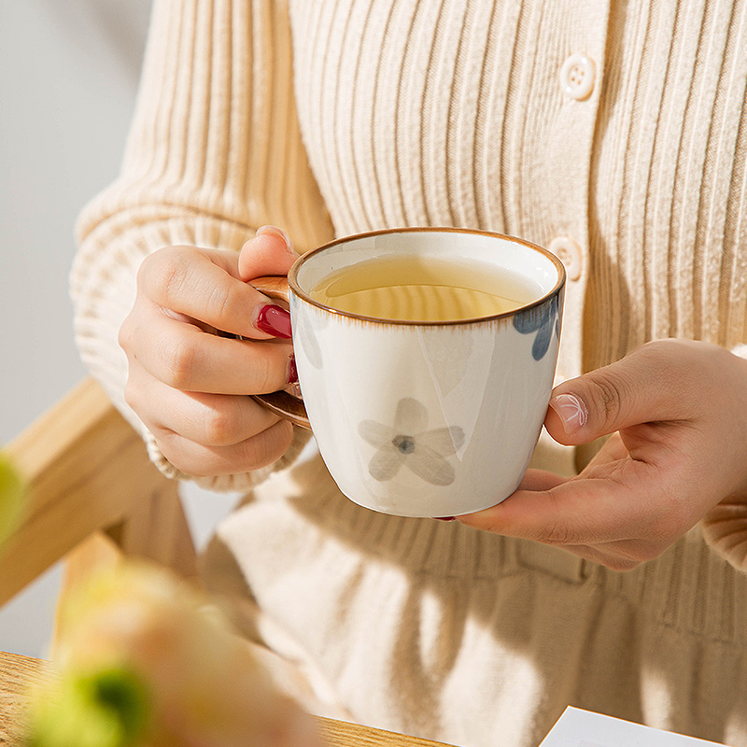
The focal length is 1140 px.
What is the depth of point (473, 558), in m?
0.59
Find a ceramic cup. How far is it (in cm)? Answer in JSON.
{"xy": [423, 376], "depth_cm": 35.2}
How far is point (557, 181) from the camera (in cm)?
53.6
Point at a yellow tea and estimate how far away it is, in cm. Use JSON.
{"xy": [424, 290], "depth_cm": 41.2}
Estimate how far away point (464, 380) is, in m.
0.35
